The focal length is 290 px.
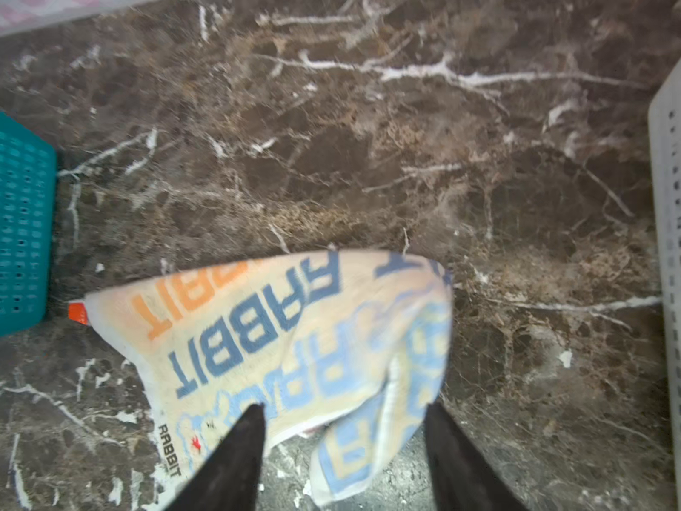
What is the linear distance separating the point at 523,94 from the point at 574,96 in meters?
0.035

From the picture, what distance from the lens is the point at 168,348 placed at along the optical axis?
0.277 metres

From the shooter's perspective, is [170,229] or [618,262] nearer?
[618,262]

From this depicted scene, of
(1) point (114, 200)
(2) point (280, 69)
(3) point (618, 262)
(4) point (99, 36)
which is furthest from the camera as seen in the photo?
(4) point (99, 36)

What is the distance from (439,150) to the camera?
0.783 feet

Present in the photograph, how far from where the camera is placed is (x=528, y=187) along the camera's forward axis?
220 mm

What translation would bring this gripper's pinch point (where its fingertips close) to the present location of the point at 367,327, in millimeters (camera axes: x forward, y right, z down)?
(119, 21, 0)

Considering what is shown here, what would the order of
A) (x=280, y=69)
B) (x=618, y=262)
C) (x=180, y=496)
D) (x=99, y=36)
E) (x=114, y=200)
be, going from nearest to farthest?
(x=180, y=496) → (x=618, y=262) → (x=280, y=69) → (x=114, y=200) → (x=99, y=36)

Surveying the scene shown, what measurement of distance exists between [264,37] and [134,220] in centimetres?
22.5

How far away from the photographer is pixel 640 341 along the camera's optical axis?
0.642ft

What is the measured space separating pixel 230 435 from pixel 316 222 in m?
0.196

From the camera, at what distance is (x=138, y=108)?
321 mm

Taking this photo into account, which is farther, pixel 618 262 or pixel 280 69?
pixel 280 69

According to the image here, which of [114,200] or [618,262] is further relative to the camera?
[114,200]

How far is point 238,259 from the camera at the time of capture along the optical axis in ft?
0.901

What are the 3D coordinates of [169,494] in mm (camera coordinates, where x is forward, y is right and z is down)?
(272, -162, 212)

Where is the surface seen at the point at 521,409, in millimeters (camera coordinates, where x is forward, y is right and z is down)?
(209, 133, 106)

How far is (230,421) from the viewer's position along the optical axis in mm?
258

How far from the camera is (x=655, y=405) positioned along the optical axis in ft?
0.627

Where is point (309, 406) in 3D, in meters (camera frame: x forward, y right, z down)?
(0.232, -0.025, 0.115)

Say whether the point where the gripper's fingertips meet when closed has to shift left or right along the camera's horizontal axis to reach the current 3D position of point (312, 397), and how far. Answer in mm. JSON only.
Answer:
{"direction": "left", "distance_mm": 22}

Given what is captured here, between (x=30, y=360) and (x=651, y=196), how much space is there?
608 mm

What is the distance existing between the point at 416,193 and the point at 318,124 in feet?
0.361

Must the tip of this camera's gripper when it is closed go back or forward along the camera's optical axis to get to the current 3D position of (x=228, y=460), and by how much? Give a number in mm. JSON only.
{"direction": "back", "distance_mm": 25}

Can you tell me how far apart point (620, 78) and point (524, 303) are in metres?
0.172

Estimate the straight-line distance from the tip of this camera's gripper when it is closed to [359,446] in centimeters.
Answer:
15.1

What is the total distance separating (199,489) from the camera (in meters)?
0.062
